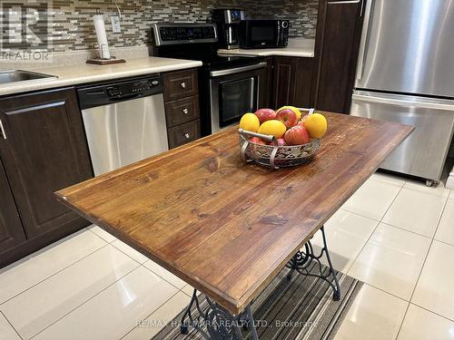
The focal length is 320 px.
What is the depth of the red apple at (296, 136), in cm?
100.4
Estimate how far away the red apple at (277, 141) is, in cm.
101.0
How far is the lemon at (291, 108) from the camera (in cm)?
113.2
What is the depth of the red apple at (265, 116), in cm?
111.2
